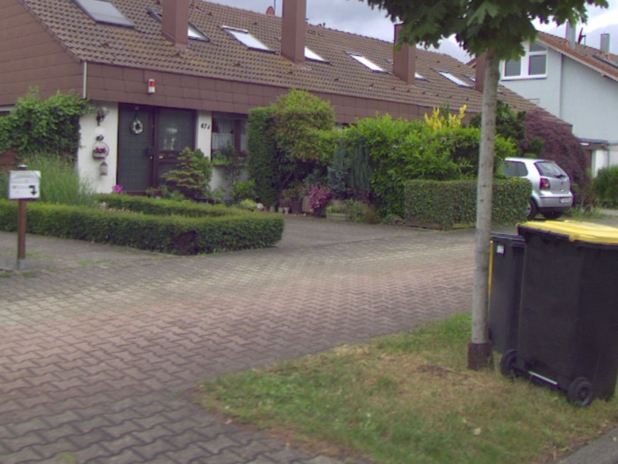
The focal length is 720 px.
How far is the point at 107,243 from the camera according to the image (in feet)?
32.0

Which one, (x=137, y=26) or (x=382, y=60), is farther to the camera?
(x=382, y=60)

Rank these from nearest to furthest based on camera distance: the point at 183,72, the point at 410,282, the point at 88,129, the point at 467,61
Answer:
the point at 410,282 → the point at 88,129 → the point at 183,72 → the point at 467,61

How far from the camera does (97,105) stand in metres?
14.5

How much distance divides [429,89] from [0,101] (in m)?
15.0

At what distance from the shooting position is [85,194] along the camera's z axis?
11.8 meters

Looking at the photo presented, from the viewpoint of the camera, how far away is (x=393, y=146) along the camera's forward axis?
15.0 metres

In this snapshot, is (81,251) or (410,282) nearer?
(410,282)

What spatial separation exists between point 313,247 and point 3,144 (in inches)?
262

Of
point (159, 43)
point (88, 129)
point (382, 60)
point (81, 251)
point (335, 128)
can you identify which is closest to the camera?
point (81, 251)

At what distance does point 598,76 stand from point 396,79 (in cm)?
1910

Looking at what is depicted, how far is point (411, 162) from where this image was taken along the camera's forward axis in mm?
14665

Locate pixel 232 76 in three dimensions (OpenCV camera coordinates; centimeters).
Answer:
(-184, -361, 1708)

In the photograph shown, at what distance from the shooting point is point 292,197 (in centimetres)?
1663

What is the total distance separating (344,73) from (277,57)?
2.75 m

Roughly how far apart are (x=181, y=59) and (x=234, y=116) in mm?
1951

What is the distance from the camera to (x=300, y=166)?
16.5 meters

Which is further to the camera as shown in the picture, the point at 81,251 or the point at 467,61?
the point at 467,61

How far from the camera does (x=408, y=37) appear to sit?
17.8 feet

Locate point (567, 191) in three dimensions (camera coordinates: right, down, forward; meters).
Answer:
(5.83, -0.94, 17.79)

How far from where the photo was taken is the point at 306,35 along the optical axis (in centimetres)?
2140

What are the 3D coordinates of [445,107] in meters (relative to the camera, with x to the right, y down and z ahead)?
(4.15, -3.75, 23.09)

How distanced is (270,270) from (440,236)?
4807 mm
